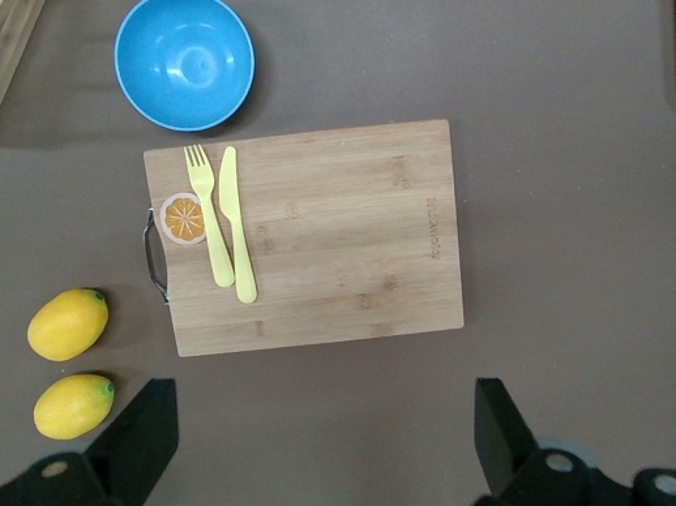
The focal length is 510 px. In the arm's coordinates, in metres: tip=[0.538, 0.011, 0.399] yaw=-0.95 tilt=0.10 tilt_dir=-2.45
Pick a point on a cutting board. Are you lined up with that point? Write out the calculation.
Cutting board: pixel (350, 209)
Where the gripper would land: (347, 188)
Offset right in the image ≈ 0.004 m
Offset up in the image ≈ -0.022 m
Image right, in the arm's axes = (cos(yaw), sin(yaw)) = (cos(-0.95), sin(-0.95)) = (0.582, -0.813)
Image up, in the arm's axes = (-sin(yaw), cos(yaw)) = (0.813, 0.582)
Move = offset right * image right + offset up * image up = 0.004 * (0.582, -0.813) + (-0.022) * (0.813, 0.582) = (-0.016, -0.016) m
Target = tip + move = (0.538, 0.011) + (-0.016, -0.016) = (0.522, -0.005) m
Distance to move = sqrt((-0.016)^2 + (-0.016)^2) = 0.023 m
Lined up (within 0.02 m)? 0.023 >= 0.02, so no
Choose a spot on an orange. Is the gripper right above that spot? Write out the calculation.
Orange: pixel (182, 218)
Where the gripper would land: (347, 188)
Offset right in the image ≈ -0.179 m
Offset up in the image ≈ -0.027 m
Image right, in the arm's axes = (cos(yaw), sin(yaw)) = (cos(-0.95), sin(-0.95)) = (0.582, -0.813)
Image up, in the arm's axes = (-sin(yaw), cos(yaw)) = (0.813, 0.582)
Move = offset right * image right + offset up * image up = -0.179 * (0.582, -0.813) + (-0.027) * (0.813, 0.582) = (-0.126, 0.130) m
Target = tip + move = (0.538, 0.011) + (-0.126, 0.130) = (0.412, 0.141) m
Distance to move = sqrt((-0.126)^2 + 0.130^2) = 0.181 m
Lined up (within 0.02 m)? 0.181 >= 0.02, so no
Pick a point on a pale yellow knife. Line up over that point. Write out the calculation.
Pale yellow knife: pixel (229, 176)
Where the gripper would land: (347, 188)
Offset right in the image ≈ -0.126 m
Offset up in the image ≈ 0.016 m
Image right, in the arm's axes = (cos(yaw), sin(yaw)) = (cos(-0.95), sin(-0.95)) = (0.582, -0.813)
Image up, in the arm's axes = (-sin(yaw), cos(yaw)) = (0.813, 0.582)
Move = offset right * image right + offset up * image up = -0.126 * (0.582, -0.813) + 0.016 * (0.813, 0.582) = (-0.060, 0.112) m
Target = tip + move = (0.538, 0.011) + (-0.060, 0.112) = (0.478, 0.123) m
Distance to move = sqrt((-0.060)^2 + 0.112^2) = 0.127 m
Already lined up (within 0.02 m)? 0.127 >= 0.02, so no
